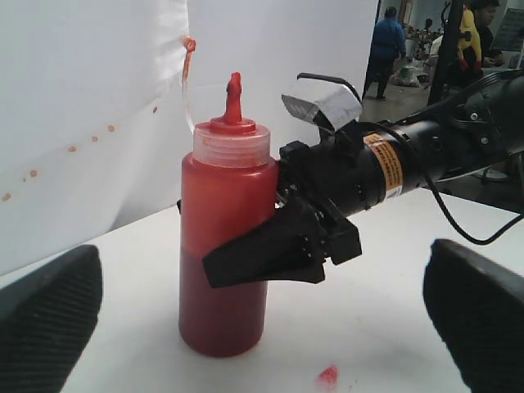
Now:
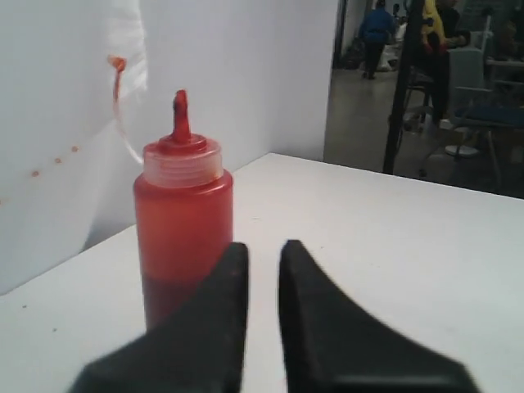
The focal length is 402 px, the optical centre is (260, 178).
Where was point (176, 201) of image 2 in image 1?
[221, 181]
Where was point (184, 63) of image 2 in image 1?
[226, 53]
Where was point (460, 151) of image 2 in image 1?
[487, 175]
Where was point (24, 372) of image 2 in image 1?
hidden
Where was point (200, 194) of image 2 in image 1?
[245, 176]
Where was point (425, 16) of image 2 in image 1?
[462, 30]
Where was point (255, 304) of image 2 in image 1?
[284, 302]
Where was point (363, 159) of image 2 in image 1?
hidden
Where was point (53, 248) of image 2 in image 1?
[83, 227]
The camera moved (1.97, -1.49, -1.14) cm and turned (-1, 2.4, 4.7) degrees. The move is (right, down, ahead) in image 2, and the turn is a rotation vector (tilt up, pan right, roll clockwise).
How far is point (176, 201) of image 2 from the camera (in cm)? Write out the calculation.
In image 1: (221, 181)
Lens distortion: small
Without the rotation = (221, 181) rotated by (1, -2.4, -4.7) degrees = (204, 178)
Parallax in x = 204 - 176 = 28 px
Pixels from centre = 204 - 260 = -56 px
Depth = (focal length * move right - pixels from centre * move ahead) / parallax = (402 * 1.97 - (-56) * (-1.14)) / 28 = (791.94 - 63.84) / 28 = 728.1 / 28 = 26.0 cm
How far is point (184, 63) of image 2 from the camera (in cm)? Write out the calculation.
In image 1: (226, 53)
Lens distortion: small
Without the rotation = (226, 53) rotated by (1, -2.4, -4.7) degrees = (198, 49)
Parallax in x = 198 - 184 = 14 px
Pixels from centre = 198 - 260 = -62 px
Depth = (focal length * move right - pixels from centre * move ahead) / parallax = (402 * 1.97 - (-62) * (-1.14)) / 14 = (791.94 - 70.68) / 14 = 721.26 / 14 = 51.5 cm
